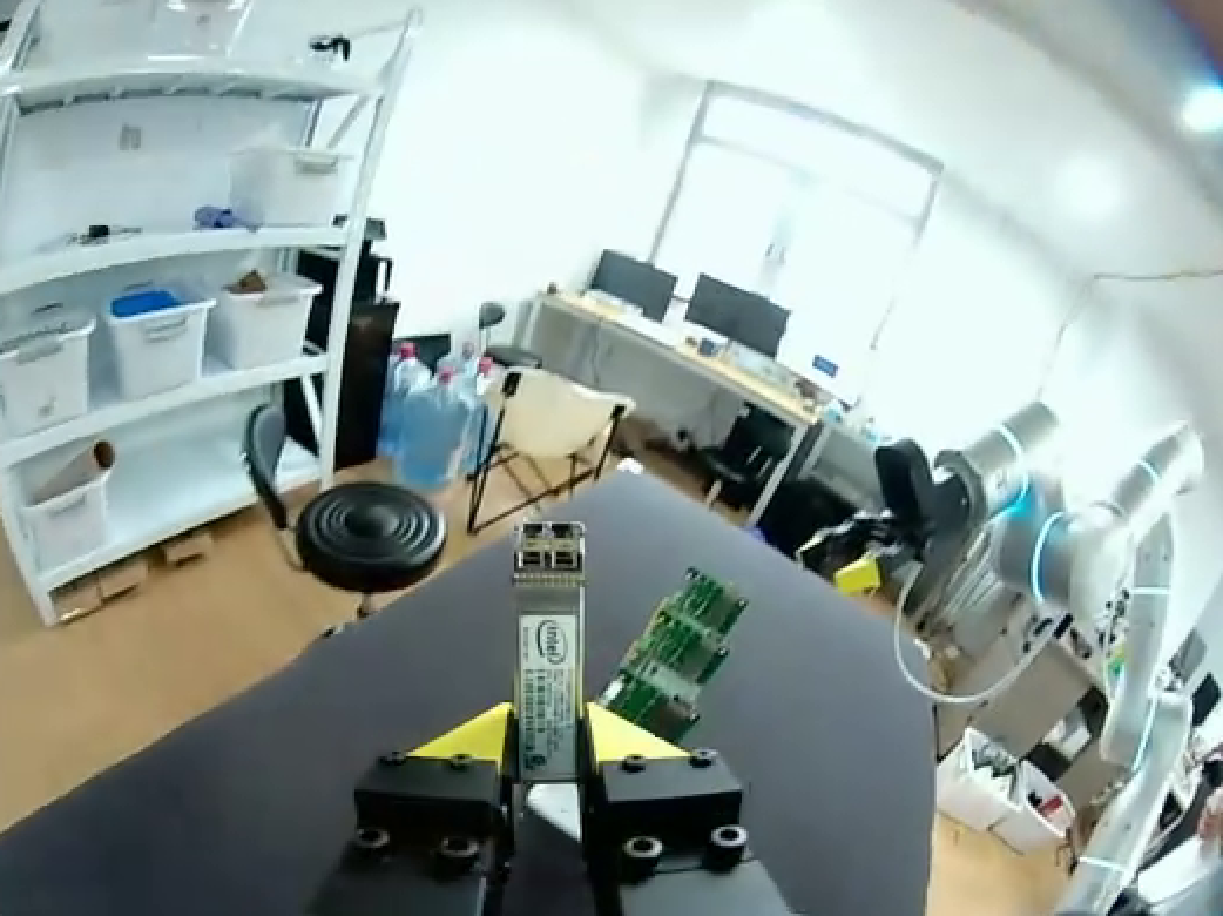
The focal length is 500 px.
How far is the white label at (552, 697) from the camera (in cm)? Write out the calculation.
Real span ≈ 1.5 cm
Edge pixels: (519, 697), (578, 697)
Apparent span = 578 − 519 = 59 px
Distance from the camera = focal length × real span / apparent span = 500 × 1.5 / 59 = 12.7 cm
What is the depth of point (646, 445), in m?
3.25
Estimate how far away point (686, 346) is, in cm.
264.4
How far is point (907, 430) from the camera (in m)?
2.43
